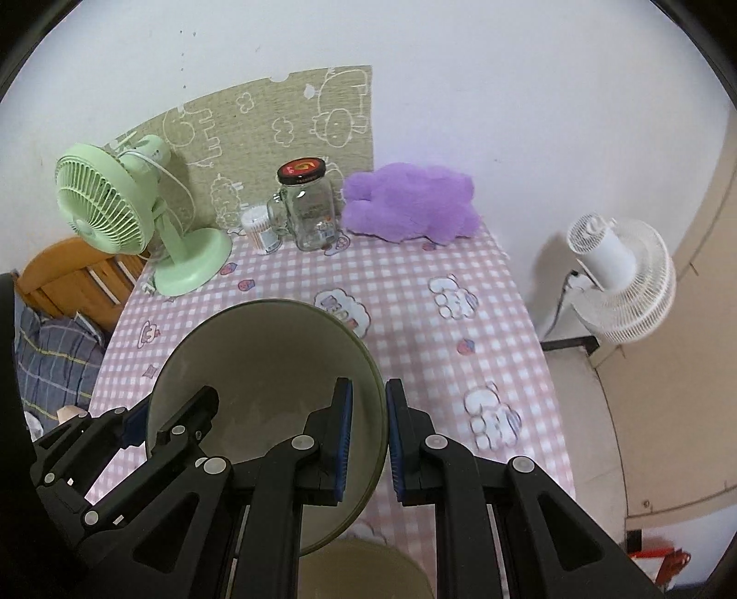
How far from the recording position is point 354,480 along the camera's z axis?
0.10 metres

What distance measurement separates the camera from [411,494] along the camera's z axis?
66 millimetres

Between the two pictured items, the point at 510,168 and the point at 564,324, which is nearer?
the point at 510,168

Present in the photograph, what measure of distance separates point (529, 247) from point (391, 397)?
666 mm

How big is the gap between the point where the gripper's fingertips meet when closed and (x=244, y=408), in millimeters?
86

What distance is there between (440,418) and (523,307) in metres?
0.21

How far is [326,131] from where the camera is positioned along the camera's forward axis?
1.286 ft

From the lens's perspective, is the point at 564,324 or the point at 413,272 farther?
the point at 564,324

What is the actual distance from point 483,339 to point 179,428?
342mm

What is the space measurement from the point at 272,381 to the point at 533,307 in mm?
883

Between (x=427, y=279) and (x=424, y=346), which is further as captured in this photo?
(x=427, y=279)

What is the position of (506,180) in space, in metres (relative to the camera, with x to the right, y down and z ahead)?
(0.279, -0.267, 0.467)

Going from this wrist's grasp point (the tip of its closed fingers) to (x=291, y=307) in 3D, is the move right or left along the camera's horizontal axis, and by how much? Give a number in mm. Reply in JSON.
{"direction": "left", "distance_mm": 40}

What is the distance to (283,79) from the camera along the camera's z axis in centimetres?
30.7

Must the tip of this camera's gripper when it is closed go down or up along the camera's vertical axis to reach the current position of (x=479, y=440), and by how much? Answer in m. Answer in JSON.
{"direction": "down", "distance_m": 0.100}

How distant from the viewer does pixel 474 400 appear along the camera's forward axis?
0.30 metres

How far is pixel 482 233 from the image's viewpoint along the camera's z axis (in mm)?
472

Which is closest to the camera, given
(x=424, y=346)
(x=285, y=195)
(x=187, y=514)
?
(x=187, y=514)

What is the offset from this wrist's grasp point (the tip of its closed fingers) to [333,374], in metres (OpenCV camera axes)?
(-0.018, -0.006, 0.017)

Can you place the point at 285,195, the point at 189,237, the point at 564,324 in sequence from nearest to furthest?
the point at 285,195 → the point at 189,237 → the point at 564,324

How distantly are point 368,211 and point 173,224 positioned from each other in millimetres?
350

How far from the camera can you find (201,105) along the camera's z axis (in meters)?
0.31

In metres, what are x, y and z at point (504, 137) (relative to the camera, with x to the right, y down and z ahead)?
(0.250, -0.323, 0.393)

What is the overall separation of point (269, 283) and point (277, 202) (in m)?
0.13

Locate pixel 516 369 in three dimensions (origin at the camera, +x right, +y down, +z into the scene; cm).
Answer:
(18.9, 6.8, 31.7)

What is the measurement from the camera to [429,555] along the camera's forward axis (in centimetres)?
20.2

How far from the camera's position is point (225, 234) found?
0.49 m
